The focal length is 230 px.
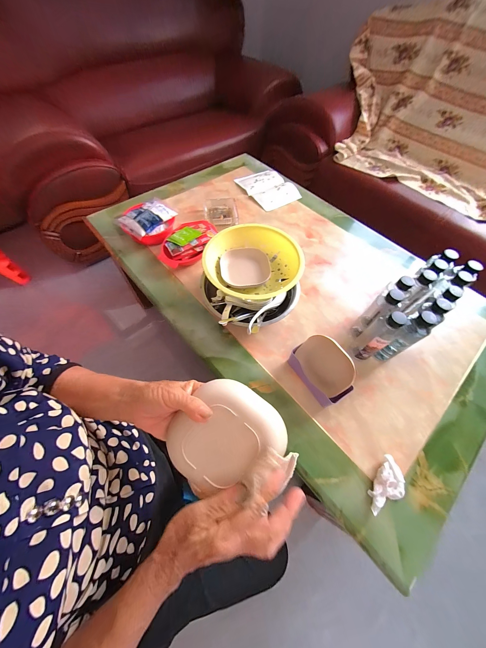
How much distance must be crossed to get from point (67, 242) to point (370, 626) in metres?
1.98

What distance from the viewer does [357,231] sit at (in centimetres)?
85.8

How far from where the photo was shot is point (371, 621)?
28.96 inches

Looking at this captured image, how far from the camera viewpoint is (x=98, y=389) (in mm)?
292

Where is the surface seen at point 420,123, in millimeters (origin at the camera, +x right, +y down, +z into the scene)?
(982, -1110, 1268)

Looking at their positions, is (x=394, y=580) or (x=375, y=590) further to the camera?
(x=375, y=590)

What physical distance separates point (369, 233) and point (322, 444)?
0.76m

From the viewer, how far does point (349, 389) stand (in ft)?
1.60

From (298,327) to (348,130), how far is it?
1403mm

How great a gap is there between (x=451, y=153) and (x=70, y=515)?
1986 millimetres

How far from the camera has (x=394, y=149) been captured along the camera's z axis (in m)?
1.37

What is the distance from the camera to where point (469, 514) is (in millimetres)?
926

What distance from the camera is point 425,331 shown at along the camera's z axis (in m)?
0.47

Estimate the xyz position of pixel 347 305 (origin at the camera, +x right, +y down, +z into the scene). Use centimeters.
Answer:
(30.8, -5.5, 67.3)

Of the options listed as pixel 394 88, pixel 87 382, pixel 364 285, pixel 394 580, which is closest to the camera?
pixel 87 382

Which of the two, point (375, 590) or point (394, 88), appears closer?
point (375, 590)

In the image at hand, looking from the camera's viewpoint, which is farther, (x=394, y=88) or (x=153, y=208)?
(x=394, y=88)

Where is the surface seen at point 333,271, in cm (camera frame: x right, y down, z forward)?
(29.6, -17.3, 74.8)

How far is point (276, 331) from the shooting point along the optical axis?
632 mm

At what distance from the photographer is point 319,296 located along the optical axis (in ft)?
2.30

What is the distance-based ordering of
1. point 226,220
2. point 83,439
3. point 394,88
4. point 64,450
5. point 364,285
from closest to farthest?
point 64,450 → point 83,439 → point 364,285 → point 226,220 → point 394,88

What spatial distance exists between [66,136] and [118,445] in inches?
55.46

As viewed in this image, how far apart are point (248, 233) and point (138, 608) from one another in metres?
0.70
